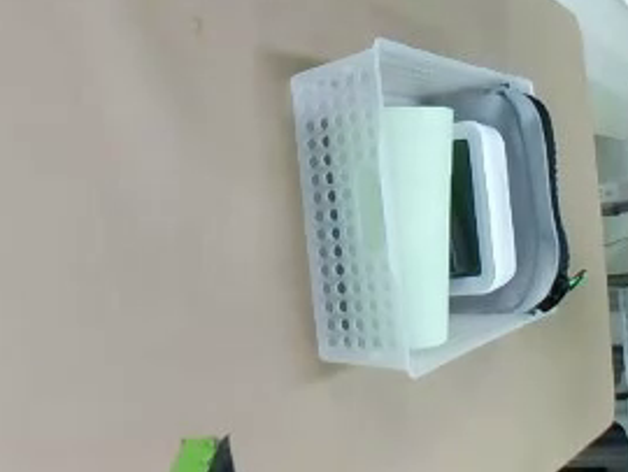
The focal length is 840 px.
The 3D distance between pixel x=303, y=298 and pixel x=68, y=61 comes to 0.23 meters.
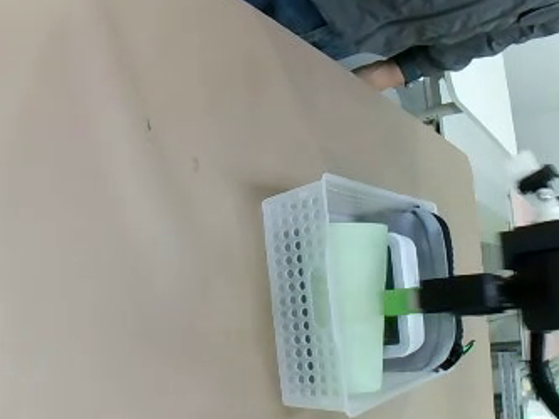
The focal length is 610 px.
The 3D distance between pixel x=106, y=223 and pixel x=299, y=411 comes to 0.27 meters.
